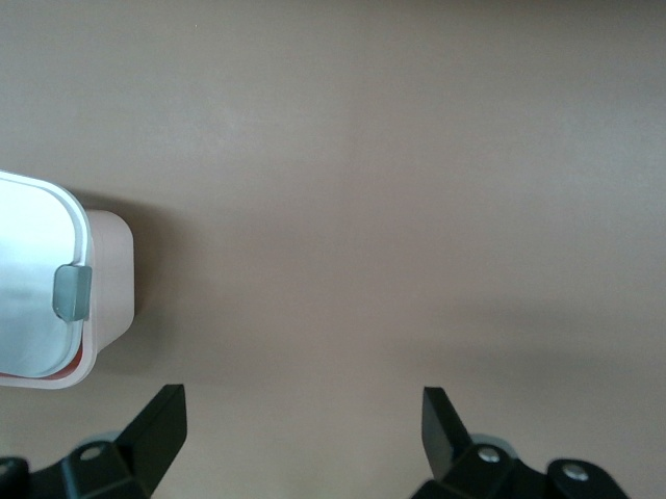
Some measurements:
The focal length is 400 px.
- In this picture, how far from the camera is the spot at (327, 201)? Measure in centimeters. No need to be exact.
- 58 cm
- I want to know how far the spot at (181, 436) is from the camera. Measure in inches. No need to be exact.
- 6 in
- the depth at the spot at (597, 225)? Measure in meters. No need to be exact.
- 0.56 m
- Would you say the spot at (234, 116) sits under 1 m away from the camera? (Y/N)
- Y
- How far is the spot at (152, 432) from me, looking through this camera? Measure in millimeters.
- 122 mm
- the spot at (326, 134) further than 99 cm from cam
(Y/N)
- N
